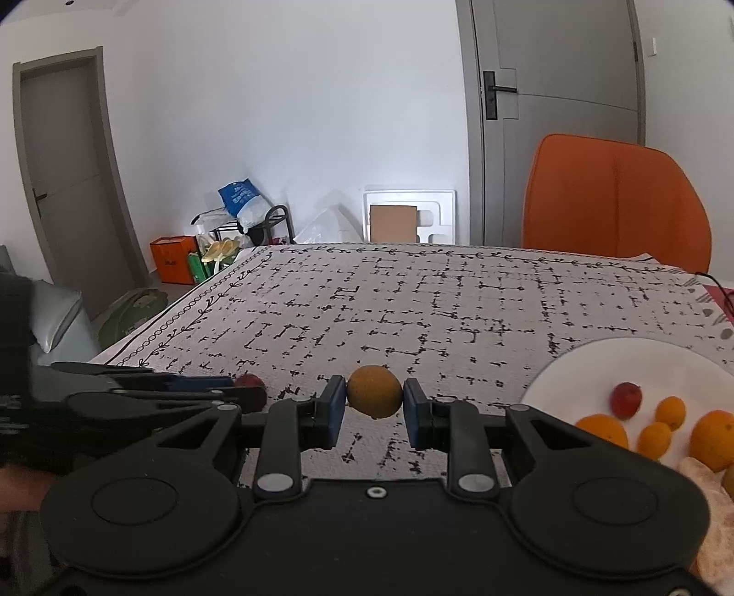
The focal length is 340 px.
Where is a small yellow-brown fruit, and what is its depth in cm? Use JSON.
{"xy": [373, 388], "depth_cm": 12.1}
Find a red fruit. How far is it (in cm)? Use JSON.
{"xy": [625, 400], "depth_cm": 17.4}
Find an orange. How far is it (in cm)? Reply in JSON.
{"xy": [605, 427], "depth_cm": 14.4}
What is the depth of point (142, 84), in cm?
160.3
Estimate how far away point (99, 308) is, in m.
1.961
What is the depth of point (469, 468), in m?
0.061
